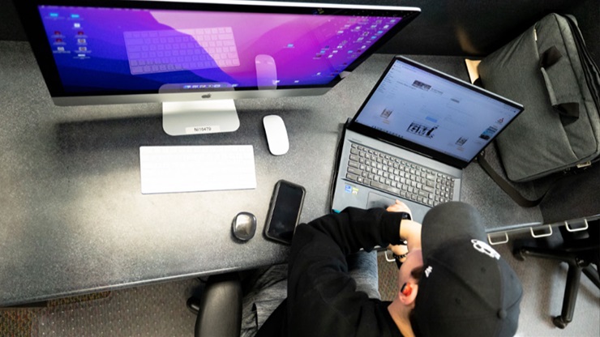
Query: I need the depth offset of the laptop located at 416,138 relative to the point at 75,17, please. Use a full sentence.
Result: The distance from the camera to the laptop located at 416,138 exceeds that to the point at 75,17 by 0.5 m.
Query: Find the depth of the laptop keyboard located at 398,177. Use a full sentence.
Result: The picture puts the laptop keyboard located at 398,177 at a depth of 1.6 m.
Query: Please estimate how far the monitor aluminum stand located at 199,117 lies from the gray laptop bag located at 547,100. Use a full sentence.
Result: The straight-line distance between the monitor aluminum stand located at 199,117 and the gray laptop bag located at 547,100 is 0.9 m.
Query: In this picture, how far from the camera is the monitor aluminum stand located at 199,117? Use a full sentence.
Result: The monitor aluminum stand located at 199,117 is at a depth of 1.4 m.
